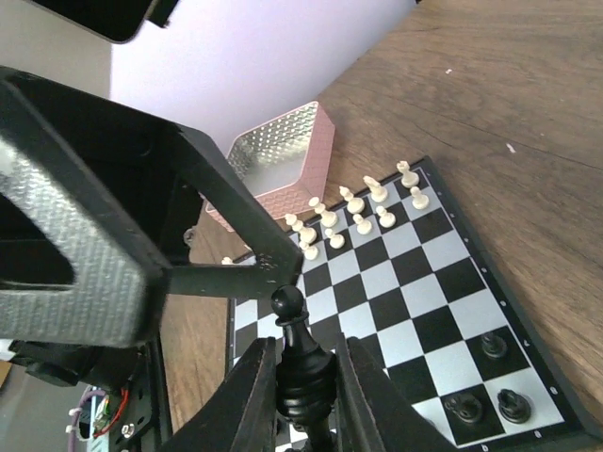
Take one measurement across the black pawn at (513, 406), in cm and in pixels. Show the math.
Physical size ≈ 1.7 cm
Opposite edges: (506, 419), (519, 395)
Size in the image = sqrt((519 - 506)^2 + (419 - 395)^2) = 27 px
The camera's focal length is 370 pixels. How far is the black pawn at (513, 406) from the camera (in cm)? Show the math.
Distance = focal length * physical size / size in the image = 370 * 1.7 / 27 = 23.3 cm
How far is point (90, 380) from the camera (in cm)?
43.8
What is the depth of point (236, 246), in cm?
53.1
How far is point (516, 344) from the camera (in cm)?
24.8
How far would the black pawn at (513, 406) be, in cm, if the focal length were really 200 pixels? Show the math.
Distance = focal length * physical size / size in the image = 200 * 1.7 / 27 = 12.6 cm
